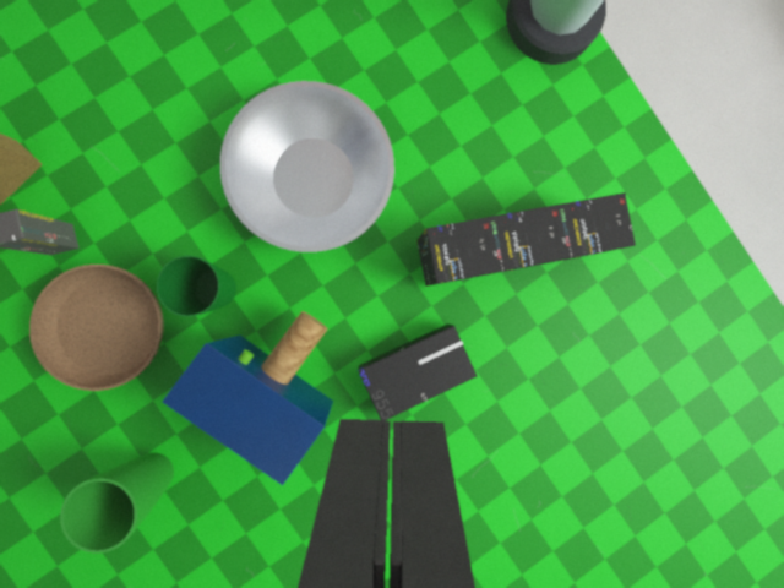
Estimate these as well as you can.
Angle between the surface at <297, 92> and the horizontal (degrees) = 53
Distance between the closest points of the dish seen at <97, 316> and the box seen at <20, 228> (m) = 0.021
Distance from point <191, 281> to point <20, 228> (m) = 0.120
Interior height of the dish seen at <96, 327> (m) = 0.015
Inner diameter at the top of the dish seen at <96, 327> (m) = 0.101
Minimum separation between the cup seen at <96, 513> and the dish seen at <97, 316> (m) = 0.062
